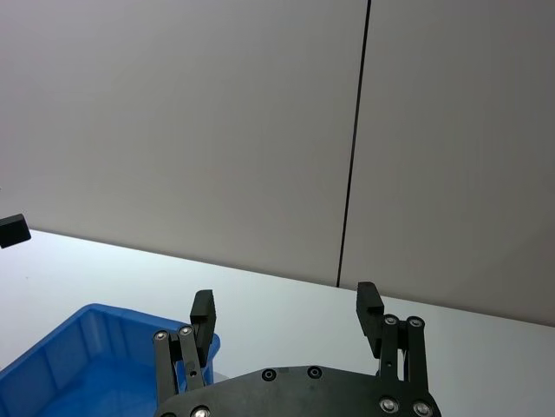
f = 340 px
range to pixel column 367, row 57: 17.4in.
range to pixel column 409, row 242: 20.2in.
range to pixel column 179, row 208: 24.2in.
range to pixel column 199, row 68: 20.1in.
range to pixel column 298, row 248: 22.6in.
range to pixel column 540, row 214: 17.5in.
